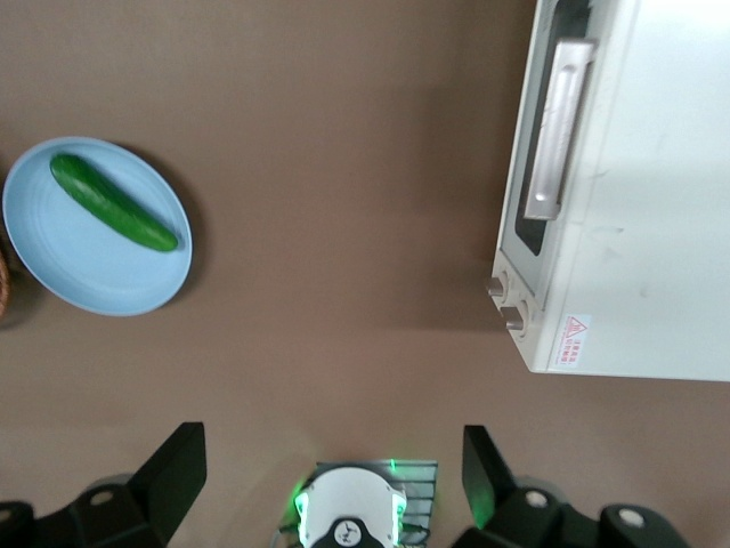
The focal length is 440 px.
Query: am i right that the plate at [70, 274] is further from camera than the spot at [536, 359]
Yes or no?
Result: Yes.
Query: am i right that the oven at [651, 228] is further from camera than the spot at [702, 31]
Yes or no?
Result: Yes.
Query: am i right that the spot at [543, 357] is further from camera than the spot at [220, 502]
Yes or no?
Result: No.
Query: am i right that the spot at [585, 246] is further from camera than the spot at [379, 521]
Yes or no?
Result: No.
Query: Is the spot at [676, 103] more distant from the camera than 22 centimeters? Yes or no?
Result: Yes.
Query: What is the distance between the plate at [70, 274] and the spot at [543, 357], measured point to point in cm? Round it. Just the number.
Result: 58
